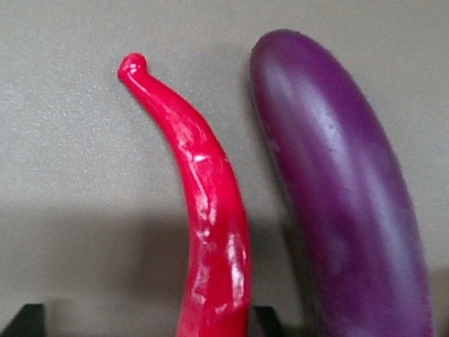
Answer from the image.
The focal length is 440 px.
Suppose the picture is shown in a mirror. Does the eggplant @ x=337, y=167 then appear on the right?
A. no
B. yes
A
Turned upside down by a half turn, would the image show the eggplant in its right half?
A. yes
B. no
B
